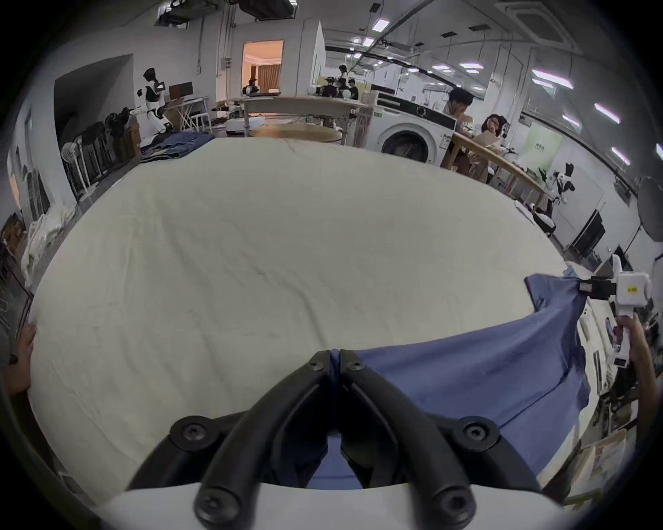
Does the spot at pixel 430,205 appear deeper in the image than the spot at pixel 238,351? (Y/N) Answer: Y
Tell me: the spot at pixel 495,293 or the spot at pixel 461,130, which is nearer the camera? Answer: the spot at pixel 495,293
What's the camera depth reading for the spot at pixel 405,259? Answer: 11.8 in
